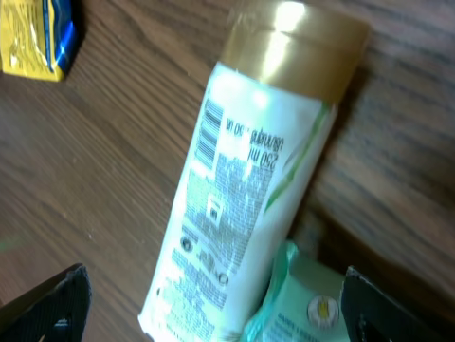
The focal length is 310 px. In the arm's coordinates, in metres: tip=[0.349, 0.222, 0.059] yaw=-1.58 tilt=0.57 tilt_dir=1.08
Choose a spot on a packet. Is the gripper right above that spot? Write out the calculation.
Packet: pixel (11, 36)
Going straight down, the gripper lands at: (245, 253)
Gap right in the image ≈ -0.206 m
Gap up in the image ≈ 0.108 m
Image right, in the arm's axes = (cos(yaw), sin(yaw)) = (cos(-1.58), sin(-1.58)) = (-0.009, -1.000)
Image up, in the arm's axes = (-sin(yaw), cos(yaw)) = (1.000, -0.009)
Move = gap right × image right + gap up × image up = -0.206 × (-0.009, -1.000) + 0.108 × (1.000, -0.009) = (0.110, 0.205) m
Goal = tip + move = (0.349, 0.222) + (0.110, 0.205) = (0.459, 0.427) m
Distance to move = √(0.110² + 0.205²) = 0.233 m
Lined up (within 0.02 m)? 0.233 ≥ 0.02, so no
